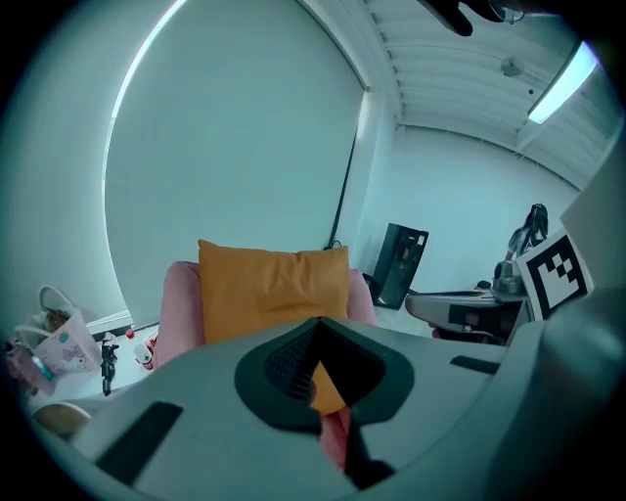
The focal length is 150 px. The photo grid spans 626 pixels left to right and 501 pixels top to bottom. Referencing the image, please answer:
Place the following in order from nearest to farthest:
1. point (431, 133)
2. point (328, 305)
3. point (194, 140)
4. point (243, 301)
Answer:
point (243, 301)
point (328, 305)
point (194, 140)
point (431, 133)

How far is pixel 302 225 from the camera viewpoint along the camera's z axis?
1.19m

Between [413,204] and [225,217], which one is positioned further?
[413,204]

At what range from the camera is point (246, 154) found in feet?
2.02

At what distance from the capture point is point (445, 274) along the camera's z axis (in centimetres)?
183.0

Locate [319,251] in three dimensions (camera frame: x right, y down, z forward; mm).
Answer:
(11, 14, 380)

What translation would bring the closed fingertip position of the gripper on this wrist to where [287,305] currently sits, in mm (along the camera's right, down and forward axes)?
(-65, 67, 173)

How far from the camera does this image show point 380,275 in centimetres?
180.3

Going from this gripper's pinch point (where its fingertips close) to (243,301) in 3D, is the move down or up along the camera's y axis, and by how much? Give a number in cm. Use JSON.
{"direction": "down", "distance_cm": 5.4}

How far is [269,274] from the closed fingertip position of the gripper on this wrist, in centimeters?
21.2

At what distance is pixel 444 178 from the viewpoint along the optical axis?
1.64 m

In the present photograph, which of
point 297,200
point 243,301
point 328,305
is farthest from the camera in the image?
point 297,200

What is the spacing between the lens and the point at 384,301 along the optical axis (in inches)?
70.08

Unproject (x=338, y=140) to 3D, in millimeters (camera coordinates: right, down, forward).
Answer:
(218, -982, 1179)

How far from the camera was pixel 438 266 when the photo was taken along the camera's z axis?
1.88m

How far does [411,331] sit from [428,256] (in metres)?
1.17

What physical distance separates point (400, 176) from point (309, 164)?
1.74m

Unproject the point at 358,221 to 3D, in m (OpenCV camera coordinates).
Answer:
(0.470, -0.273, 1.554)

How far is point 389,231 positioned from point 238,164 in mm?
1777

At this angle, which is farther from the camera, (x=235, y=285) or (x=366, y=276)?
(x=366, y=276)

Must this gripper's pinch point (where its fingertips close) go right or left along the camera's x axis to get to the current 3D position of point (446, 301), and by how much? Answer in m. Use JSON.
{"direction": "right", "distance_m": 0.116}

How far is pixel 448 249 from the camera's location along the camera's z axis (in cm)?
176.4

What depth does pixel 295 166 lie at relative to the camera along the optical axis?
0.91m

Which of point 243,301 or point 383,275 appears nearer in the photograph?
point 243,301

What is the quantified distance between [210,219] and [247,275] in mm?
496

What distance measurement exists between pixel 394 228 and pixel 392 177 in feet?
3.23

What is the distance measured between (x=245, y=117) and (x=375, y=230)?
2.18 metres
